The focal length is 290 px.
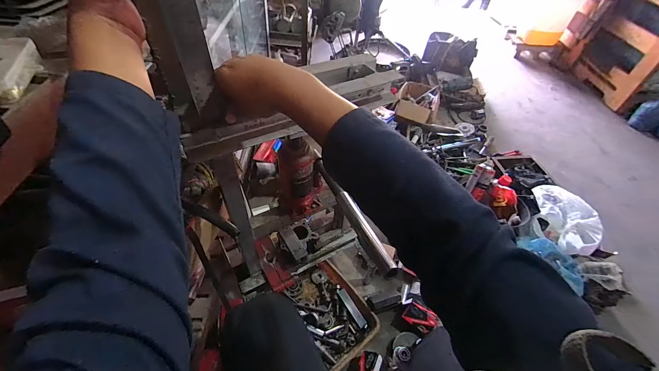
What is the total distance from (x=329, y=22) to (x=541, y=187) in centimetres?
133.6

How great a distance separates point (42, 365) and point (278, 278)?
66.2 centimetres

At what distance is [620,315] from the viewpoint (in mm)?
951

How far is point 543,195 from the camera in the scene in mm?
1127

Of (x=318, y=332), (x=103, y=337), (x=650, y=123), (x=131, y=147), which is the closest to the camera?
(x=103, y=337)

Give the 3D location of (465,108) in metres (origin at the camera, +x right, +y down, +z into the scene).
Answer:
(0.878, -0.498, 1.895)

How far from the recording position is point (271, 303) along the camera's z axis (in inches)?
25.32

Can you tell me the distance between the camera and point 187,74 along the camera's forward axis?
1.201 feet

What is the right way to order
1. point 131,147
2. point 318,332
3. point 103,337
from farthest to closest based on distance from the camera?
1. point 318,332
2. point 131,147
3. point 103,337

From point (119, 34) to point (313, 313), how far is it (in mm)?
858

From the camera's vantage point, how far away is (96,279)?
0.21m

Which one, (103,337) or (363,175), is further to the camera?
(363,175)

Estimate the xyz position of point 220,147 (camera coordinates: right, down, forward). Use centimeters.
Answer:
(-17.2, -6.0, 46.3)

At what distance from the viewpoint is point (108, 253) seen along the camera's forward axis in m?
0.22

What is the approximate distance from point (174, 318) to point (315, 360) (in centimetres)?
47.2

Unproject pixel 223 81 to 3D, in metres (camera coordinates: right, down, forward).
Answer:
(-0.136, -0.132, 0.373)

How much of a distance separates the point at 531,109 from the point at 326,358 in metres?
2.06

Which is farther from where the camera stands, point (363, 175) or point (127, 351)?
point (363, 175)

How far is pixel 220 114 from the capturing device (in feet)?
1.38

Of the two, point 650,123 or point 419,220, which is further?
point 650,123

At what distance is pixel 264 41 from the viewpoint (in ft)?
5.50

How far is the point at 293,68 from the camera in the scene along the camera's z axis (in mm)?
346

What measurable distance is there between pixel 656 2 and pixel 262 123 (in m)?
2.52
